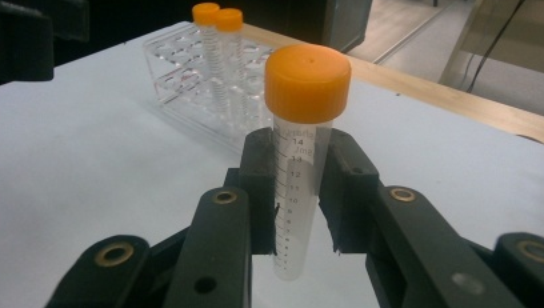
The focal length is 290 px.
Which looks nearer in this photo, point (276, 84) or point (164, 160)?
point (276, 84)

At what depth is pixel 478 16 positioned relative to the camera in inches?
45.69

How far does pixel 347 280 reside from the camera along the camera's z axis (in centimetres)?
19.4

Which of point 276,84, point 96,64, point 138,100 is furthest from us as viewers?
point 96,64

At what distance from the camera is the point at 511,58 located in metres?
1.139

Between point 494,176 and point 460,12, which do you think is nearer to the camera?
point 494,176

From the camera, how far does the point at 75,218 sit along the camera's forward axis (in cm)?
22.8

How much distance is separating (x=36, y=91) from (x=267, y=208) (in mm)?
415

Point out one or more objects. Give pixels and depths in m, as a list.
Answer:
- orange-capped tube [300, 156]: 0.071 m

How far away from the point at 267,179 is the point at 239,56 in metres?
0.185

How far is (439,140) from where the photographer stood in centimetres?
29.7

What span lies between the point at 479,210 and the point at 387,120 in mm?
127

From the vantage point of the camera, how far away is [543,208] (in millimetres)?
235

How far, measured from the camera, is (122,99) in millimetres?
350

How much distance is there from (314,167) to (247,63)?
215 millimetres

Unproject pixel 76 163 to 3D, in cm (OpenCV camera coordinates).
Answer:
(-18.2, 0.9, 27.1)

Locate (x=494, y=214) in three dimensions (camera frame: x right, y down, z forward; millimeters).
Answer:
(181, 49, 232)

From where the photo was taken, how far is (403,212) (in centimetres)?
6.5
